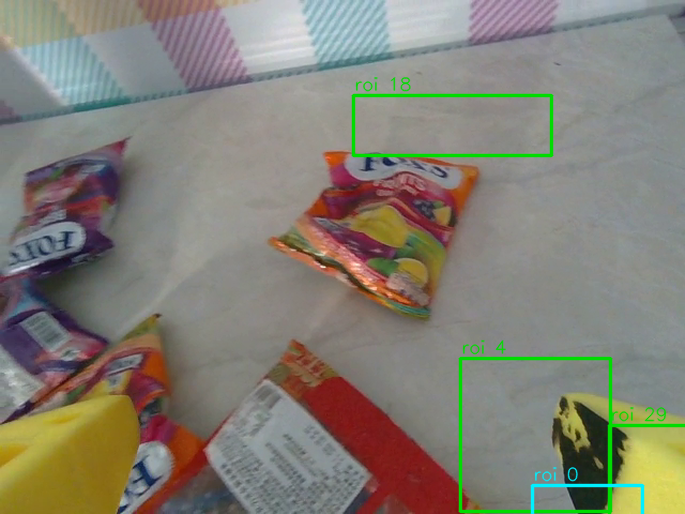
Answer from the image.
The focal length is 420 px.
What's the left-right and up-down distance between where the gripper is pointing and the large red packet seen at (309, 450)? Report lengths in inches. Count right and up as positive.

(-0.7, -5.5)

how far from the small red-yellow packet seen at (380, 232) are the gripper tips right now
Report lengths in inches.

8.6

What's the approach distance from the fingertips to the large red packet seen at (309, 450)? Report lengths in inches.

4.1

